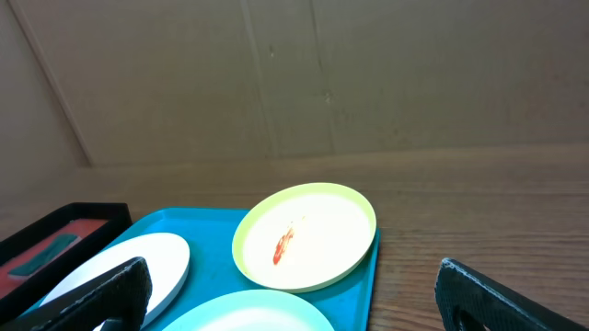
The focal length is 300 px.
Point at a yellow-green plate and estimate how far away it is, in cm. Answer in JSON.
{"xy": [304, 237], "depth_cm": 39.5}
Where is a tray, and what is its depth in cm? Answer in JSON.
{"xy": [205, 225], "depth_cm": 49.2}
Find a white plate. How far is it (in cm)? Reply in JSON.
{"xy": [162, 247], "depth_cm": 43.6}
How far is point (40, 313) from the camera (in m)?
0.060
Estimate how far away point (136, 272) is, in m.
0.087
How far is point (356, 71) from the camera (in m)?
0.574
